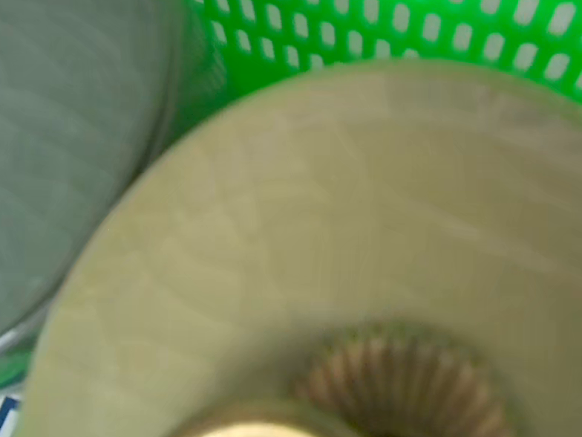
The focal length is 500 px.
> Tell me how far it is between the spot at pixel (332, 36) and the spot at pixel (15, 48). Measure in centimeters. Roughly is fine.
approx. 8 centimeters
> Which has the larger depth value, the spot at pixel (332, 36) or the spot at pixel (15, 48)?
the spot at pixel (332, 36)
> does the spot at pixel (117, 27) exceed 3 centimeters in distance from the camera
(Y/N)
Y
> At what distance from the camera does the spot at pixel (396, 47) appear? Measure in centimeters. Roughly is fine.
approx. 12 centimeters
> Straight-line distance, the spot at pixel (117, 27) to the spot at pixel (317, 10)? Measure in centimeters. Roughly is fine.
approx. 7 centimeters
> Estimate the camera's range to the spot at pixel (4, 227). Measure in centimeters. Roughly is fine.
approx. 6 centimeters
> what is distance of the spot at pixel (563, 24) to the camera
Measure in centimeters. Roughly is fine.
approx. 9 centimeters
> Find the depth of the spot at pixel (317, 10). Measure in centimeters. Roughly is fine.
approx. 12 centimeters
